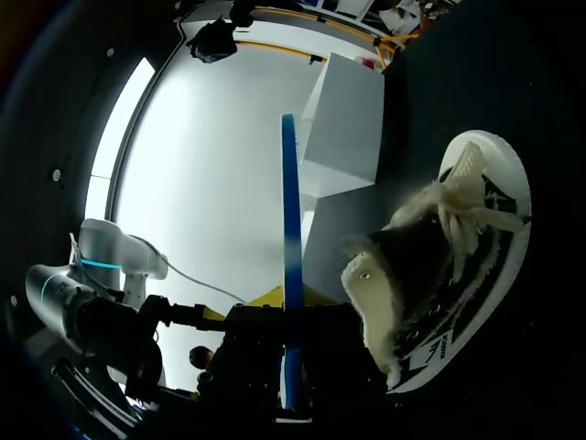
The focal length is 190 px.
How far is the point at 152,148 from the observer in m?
1.386

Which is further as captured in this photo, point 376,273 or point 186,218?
point 186,218

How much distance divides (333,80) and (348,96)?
0.154ft

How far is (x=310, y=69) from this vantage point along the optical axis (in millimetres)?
1455

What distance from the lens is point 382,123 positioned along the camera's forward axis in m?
0.333

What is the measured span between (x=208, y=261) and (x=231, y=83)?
1.634m

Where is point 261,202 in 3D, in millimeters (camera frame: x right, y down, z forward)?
(-265, -128, 1546)

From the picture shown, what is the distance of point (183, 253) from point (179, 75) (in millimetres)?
1845

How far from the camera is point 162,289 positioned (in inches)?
56.99

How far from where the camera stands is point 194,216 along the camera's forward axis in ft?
4.859

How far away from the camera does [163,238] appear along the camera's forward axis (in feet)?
4.742

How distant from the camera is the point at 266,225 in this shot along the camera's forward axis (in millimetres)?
1564

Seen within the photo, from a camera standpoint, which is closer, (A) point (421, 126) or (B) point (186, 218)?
(A) point (421, 126)

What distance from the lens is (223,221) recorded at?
59.68 inches

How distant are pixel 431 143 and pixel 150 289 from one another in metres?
2.177

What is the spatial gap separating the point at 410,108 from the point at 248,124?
1496 millimetres

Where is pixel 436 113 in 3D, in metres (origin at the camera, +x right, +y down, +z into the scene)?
(0.194, -0.143, 0.181)

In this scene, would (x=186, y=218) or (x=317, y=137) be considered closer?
(x=317, y=137)

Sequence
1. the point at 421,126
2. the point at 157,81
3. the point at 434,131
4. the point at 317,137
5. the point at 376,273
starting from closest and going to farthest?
the point at 376,273 → the point at 434,131 → the point at 421,126 → the point at 317,137 → the point at 157,81

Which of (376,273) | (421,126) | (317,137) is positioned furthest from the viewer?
(317,137)

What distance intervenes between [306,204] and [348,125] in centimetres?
127.4

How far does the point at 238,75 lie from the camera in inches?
55.79

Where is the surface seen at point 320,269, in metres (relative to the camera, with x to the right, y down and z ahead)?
(0.070, 0.142, 0.512)
